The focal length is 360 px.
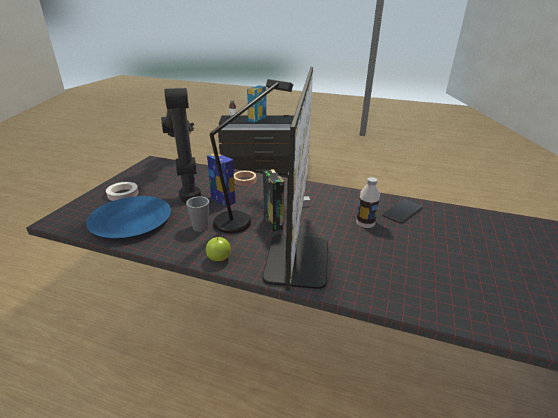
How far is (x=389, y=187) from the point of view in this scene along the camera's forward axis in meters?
2.83

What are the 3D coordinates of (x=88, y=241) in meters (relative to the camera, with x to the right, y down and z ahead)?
(-0.577, 0.098, 1.100)

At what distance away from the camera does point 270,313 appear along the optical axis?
1.70 metres

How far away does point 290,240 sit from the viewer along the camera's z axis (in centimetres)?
66.4

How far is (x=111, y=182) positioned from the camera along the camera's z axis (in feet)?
4.72

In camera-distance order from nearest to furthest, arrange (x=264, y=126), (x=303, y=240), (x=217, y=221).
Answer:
(x=303, y=240)
(x=217, y=221)
(x=264, y=126)

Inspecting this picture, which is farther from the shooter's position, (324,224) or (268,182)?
(324,224)

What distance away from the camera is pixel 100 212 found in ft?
3.97

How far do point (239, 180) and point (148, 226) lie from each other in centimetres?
40.4

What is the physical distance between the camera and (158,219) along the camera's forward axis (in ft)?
3.92

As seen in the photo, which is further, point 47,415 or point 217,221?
point 47,415

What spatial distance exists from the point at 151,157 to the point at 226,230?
739 mm

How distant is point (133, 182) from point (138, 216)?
0.23 metres

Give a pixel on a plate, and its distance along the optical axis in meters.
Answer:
(128, 217), 1.214 meters

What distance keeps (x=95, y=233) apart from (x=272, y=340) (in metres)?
0.86

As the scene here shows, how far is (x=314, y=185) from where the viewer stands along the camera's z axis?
143.7 cm

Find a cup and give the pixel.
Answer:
(199, 212)

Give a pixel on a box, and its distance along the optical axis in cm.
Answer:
(215, 180), 127.1 cm

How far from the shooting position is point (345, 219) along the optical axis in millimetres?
1221

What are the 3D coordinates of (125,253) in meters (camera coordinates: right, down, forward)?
(-0.449, 0.131, 1.059)
